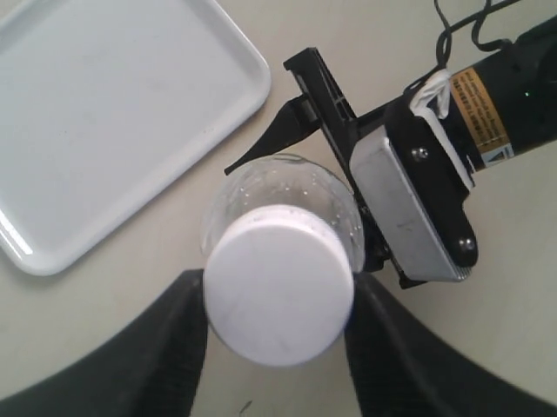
Work out how much farther pixel <387, 220> lies from the camera than the cap at <278, 281> does.
82 mm

Work out how much farther pixel <112, 163> lies from the camera than pixel <304, 338> does.
264 mm

Which sits in front relative to the camera, pixel <462, 166> or pixel <53, 261>?
pixel <462, 166>

Measure the straight-line distance from pixel <387, 220> to the cap at <278, 281>.
96 mm

What's the camera depth reading for pixel <486, 34>?
348 mm

Depth reading at pixel <447, 17>?
344 mm

